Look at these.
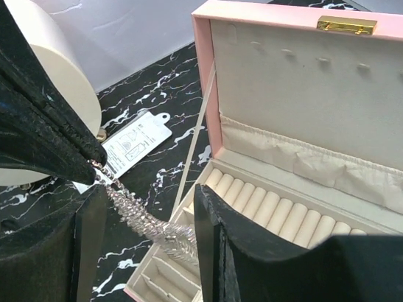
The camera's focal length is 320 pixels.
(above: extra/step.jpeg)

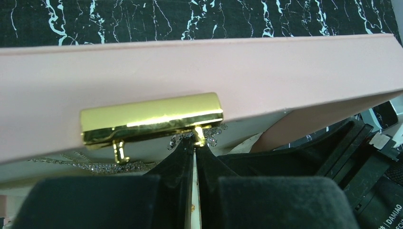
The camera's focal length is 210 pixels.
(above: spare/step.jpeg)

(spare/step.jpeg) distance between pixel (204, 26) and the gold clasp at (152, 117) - 0.295 meters
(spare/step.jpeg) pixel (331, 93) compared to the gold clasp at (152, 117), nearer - the gold clasp at (152, 117)
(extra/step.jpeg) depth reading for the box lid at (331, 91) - 0.257 meters
